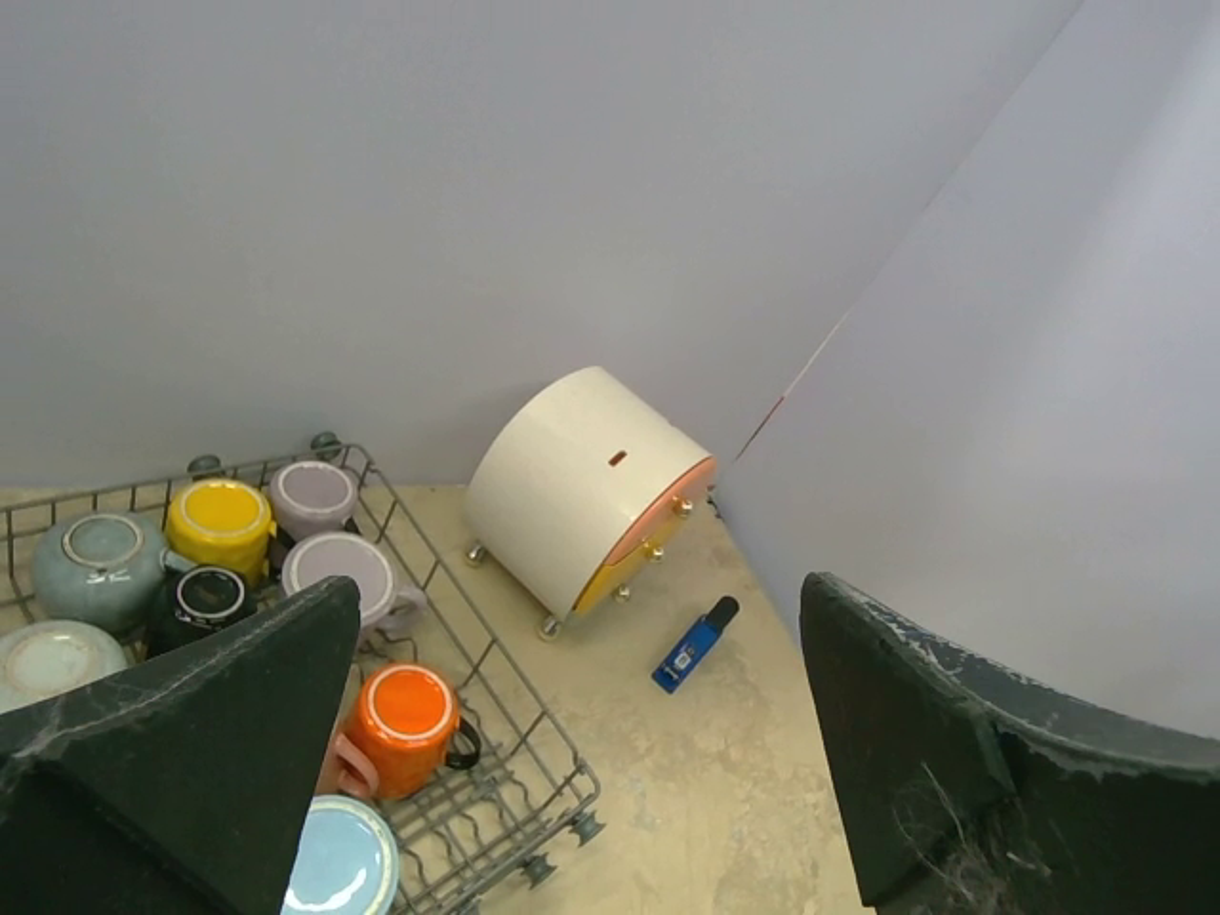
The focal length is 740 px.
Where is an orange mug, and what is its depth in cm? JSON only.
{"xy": [405, 723], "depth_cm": 59.9}
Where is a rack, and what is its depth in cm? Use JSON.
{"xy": [481, 824], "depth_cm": 66.3}
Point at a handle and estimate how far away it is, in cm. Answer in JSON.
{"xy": [460, 761], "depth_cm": 66.6}
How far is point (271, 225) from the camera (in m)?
0.62
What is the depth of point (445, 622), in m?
0.80
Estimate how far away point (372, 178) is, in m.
0.62
